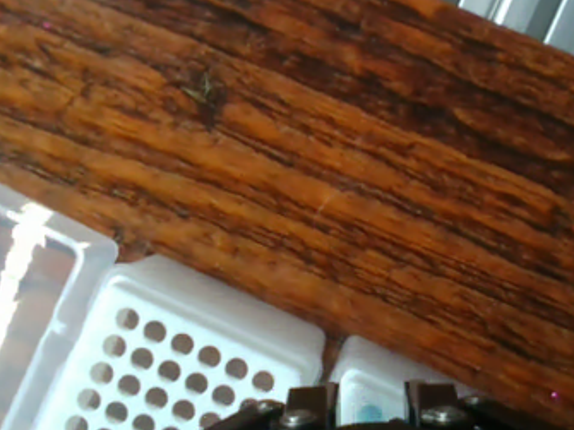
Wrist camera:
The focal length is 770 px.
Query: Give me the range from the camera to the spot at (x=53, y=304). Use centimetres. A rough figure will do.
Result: 34 centimeters
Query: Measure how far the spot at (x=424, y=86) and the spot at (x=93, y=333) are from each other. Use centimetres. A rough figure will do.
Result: 16 centimeters
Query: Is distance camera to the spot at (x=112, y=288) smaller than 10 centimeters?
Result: no
